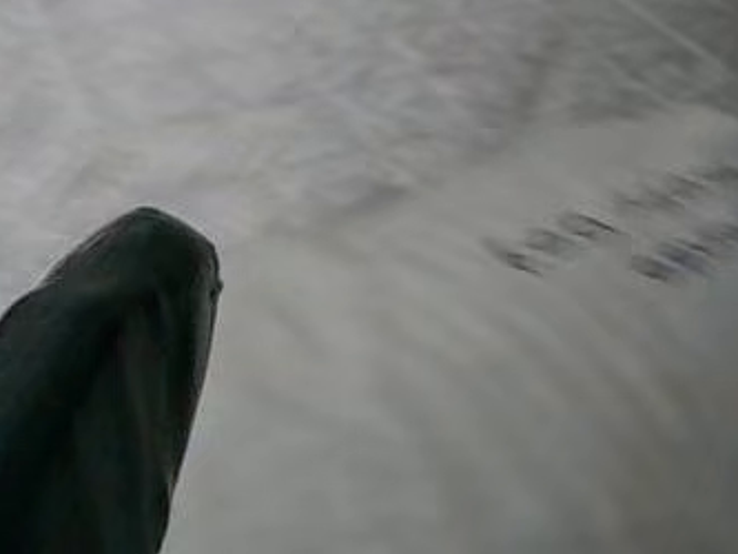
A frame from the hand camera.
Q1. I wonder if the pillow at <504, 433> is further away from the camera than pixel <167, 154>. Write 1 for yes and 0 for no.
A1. 0

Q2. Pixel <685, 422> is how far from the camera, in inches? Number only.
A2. 13.2

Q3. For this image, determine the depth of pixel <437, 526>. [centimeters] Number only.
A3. 30.2

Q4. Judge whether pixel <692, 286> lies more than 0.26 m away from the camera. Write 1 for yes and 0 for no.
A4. 1

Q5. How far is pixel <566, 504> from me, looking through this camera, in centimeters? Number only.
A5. 31.0

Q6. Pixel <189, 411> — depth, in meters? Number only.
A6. 0.097

